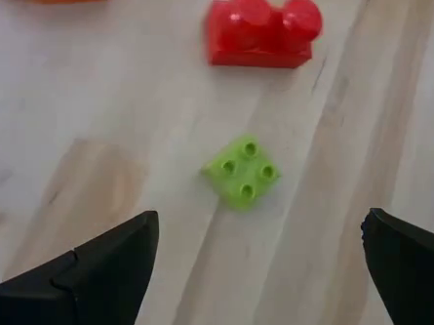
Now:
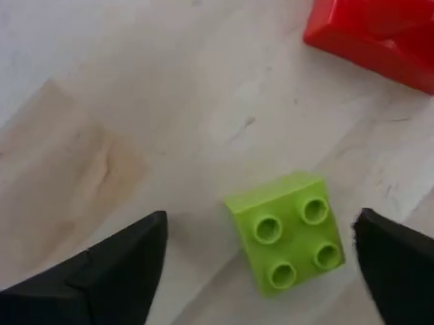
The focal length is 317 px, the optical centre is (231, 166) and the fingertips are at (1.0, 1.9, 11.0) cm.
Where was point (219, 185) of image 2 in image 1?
[193, 160]
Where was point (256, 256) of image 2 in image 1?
[228, 185]
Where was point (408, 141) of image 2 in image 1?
[292, 98]
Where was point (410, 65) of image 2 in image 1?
[272, 57]
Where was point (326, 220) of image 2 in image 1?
[259, 152]
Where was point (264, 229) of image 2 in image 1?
[227, 168]
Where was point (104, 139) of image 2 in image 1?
[119, 157]
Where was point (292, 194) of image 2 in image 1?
[235, 146]
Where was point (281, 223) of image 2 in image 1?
[235, 161]
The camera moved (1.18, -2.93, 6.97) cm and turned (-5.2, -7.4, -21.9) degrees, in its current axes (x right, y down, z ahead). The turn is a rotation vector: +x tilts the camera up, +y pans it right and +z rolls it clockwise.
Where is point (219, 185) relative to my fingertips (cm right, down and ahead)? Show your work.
Same point in image 1: (193, 160)
Lens distortion: small
With the camera's turn undone = (193, 160) rotated by (5.2, 7.4, 21.9) degrees = (243, 126)
Shift in y = 126 - 185 = -59 px
Pixels from centre = 126 - 166 = -40 px
Depth = (focal length · move down - pixels from centre · move ahead) / shift = (317 · (-2.93) - (-40) · 6.97) / (-59) = (-928.81 - (-278.8)) / (-59) = -650.01 / (-59) = 11.0 cm
Right of the camera = (x - centre x) · depth / focal length = (219 - 231) · 11.0 / 317 = -0.4 cm
Down from the camera = (y - centre y) · depth / focal length = (185 - 166) · 11.0 / 317 = 0.7 cm
Offset = (right, down, depth) - fingertips = (-0.4, 0.7, 11.0) - (1.0, 1.9, 11.0) = (-1.4, -1.2, 0.0) cm
Would closing now pinch that exact spot? maybe
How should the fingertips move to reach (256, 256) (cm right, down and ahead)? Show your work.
Same point in image 1: (228, 185)
Lens distortion: small
With the camera's turn undone = (228, 185) rotated by (5.2, 7.4, 21.9) degrees = (267, 162)
Shift in y = 162 - 256 = -94 px
Pixels from centre = 162 - 166 = -4 px
Depth = (focal length · move down - pixels from centre · move ahead) / shift = (317 · (-2.93) - (-4) · 6.97) / (-94) = (-928.81 - (-27.88)) / (-94) = -900.93 / (-94) = 9.6 cm
Right of the camera = (x - centre x) · depth / focal length = (256 - 231) · 9.6 / 317 = 0.8 cm
Down from the camera = (y - centre y) · depth / focal length = (256 - 166) · 9.6 / 317 = 2.7 cm
Offset = (right, down, depth) - fingertips = (0.8, 2.7, 9.6) - (1.0, 1.9, 11.0) = (-0.2, 0.8, -1.4) cm
Would closing now pinch that exact spot? yes
